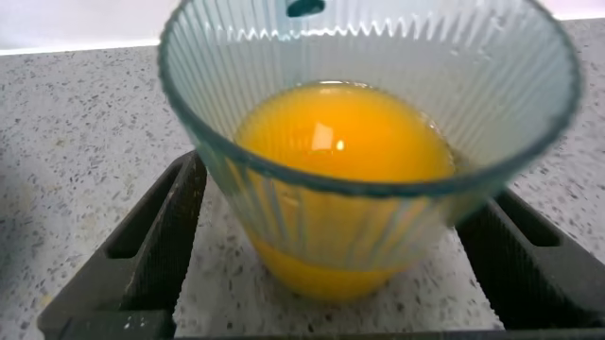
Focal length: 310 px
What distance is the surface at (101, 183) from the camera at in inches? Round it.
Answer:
7
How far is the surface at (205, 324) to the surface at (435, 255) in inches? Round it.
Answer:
4
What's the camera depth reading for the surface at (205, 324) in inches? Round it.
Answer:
5
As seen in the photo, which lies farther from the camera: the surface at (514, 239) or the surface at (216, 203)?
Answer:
surface at (216, 203)
